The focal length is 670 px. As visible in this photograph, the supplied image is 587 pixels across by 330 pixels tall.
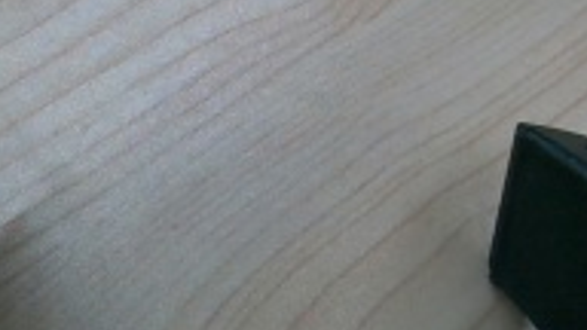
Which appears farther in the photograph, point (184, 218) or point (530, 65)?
point (530, 65)

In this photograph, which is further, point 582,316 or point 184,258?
point 184,258

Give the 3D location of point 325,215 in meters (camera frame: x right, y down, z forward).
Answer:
(0.005, 0.008, 0.111)

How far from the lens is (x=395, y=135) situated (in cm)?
12.0

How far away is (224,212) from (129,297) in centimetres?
2.1

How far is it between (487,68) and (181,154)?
59mm

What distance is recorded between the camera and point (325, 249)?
0.357 ft

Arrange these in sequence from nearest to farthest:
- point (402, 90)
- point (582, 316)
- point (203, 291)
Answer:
point (582, 316), point (203, 291), point (402, 90)

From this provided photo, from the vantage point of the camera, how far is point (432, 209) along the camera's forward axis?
115mm

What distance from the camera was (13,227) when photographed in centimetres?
10.2

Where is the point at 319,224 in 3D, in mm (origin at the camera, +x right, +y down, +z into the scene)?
(4, 10, 110)

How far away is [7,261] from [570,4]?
115mm

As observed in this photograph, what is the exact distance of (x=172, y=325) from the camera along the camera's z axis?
0.326 feet

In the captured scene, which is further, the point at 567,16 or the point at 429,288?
the point at 567,16

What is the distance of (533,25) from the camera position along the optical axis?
135mm

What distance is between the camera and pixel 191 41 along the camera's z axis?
0.122 meters

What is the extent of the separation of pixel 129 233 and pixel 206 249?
0.013 metres

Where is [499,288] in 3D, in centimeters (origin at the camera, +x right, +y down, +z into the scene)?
(3.2, 2.0, 11.0)

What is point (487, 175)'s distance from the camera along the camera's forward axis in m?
0.119

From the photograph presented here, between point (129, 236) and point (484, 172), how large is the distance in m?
0.061

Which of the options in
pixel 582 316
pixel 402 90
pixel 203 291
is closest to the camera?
pixel 582 316

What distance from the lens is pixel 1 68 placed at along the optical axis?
11.3cm
